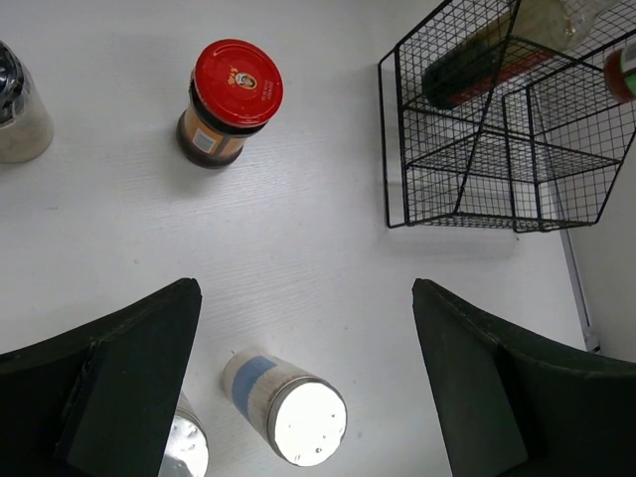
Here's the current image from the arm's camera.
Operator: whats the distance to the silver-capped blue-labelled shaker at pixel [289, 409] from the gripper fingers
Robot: around 148 millimetres
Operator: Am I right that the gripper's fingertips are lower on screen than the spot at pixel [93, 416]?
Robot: no
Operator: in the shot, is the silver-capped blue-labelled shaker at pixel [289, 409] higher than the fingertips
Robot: no
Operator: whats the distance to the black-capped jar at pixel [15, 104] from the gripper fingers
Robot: around 245 millimetres
